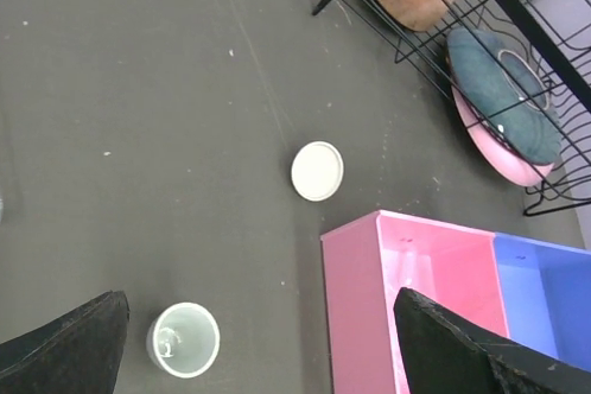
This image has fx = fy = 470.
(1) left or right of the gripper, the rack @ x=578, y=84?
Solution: right
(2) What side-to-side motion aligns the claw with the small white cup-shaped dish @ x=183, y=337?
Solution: 51 millimeters left
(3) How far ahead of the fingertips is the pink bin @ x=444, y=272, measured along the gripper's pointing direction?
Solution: about 200 millimeters
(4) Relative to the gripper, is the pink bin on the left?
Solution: no
